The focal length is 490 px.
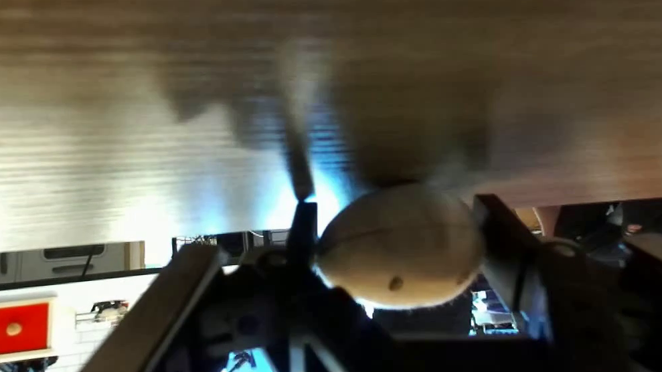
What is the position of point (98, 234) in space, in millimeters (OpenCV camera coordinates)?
(-75, 16, 157)

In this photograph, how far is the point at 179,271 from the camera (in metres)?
0.11

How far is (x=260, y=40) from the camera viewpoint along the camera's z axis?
0.211ft

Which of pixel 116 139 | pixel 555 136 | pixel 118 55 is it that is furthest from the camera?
pixel 555 136

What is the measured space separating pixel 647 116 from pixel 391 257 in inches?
2.53

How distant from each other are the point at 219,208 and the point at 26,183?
51 millimetres

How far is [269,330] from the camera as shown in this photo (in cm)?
11.9

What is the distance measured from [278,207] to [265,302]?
0.133 feet

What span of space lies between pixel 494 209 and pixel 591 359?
0.08 meters

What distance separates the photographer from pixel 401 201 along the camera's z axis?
125 millimetres

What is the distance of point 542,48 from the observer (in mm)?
75

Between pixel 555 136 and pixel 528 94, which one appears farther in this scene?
pixel 555 136

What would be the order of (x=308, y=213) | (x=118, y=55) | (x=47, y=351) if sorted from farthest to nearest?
(x=47, y=351), (x=308, y=213), (x=118, y=55)

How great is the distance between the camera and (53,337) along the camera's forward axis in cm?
93.2

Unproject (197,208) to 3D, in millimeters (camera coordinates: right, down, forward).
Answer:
(-38, 6, 139)

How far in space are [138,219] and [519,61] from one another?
11.1 centimetres

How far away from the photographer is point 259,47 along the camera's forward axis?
0.07 metres

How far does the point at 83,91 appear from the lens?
7.0 centimetres

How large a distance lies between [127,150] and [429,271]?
0.239 feet

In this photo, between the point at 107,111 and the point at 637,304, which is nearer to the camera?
the point at 107,111

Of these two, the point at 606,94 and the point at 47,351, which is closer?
the point at 606,94

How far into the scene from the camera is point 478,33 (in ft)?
0.23

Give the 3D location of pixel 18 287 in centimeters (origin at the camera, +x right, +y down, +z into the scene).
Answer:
(-60.9, 19.8, 94.9)
